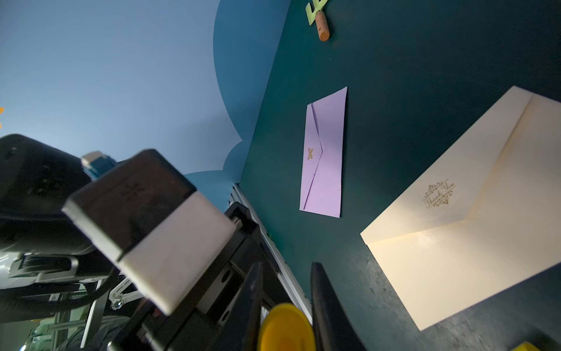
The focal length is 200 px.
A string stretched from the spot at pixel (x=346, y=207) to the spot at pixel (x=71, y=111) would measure 69.5cm.
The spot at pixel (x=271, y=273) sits 14.1cm from the camera.
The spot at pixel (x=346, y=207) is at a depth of 31.9cm.
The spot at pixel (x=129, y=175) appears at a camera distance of 7.1cm.
